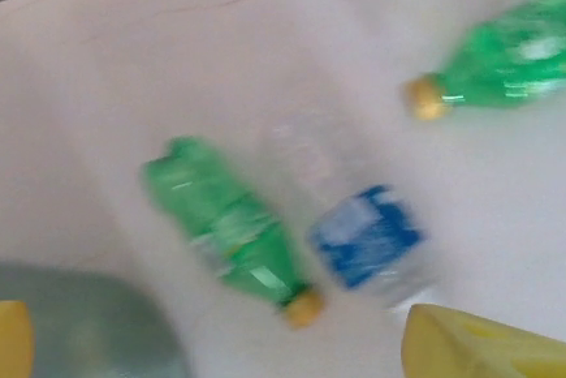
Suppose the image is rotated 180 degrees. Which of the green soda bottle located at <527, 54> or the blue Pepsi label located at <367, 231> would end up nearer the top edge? the blue Pepsi label
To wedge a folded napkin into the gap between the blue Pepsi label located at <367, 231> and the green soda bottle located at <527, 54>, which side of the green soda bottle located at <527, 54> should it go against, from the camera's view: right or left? left
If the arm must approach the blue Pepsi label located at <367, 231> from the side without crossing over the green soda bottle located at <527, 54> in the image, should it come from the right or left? left
